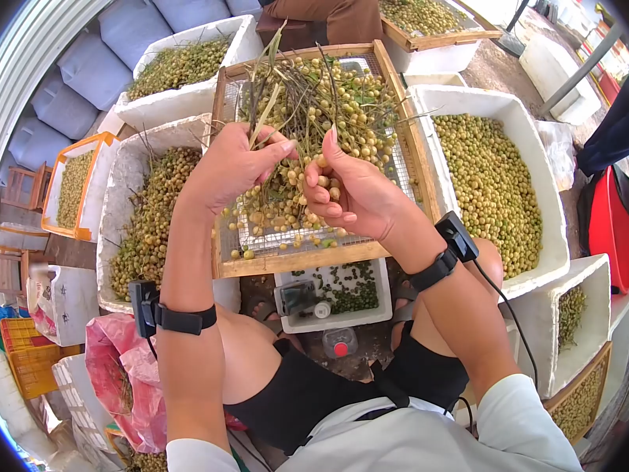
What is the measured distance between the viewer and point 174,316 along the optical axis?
0.665 ft

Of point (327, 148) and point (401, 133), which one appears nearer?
point (327, 148)

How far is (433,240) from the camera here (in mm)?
256

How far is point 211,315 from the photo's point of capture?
24.1 cm

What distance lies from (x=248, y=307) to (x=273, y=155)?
0.613 meters

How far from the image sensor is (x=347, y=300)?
2.350 feet

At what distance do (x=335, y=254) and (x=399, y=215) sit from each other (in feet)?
0.635

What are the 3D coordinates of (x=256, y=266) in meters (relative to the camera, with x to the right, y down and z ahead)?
(-0.109, 0.058, 0.444)

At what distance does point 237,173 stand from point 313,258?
0.823ft

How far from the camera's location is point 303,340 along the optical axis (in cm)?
72.8

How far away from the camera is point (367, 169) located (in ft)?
0.800

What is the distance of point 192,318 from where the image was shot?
0.209 meters

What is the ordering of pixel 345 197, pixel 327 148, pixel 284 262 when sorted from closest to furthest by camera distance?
pixel 327 148 → pixel 345 197 → pixel 284 262

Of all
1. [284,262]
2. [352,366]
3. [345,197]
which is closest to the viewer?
[345,197]

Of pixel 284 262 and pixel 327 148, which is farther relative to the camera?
pixel 284 262

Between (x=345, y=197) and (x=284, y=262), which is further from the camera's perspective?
(x=284, y=262)

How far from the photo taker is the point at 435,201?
428mm

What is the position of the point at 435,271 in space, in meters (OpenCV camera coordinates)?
(0.137, 0.040, 0.248)

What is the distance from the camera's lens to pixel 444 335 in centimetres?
26.7

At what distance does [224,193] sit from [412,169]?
0.398 m

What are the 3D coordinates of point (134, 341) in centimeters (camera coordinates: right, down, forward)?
(-41.9, 24.8, 40.5)

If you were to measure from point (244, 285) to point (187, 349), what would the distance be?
59.0cm

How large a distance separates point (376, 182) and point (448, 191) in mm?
331
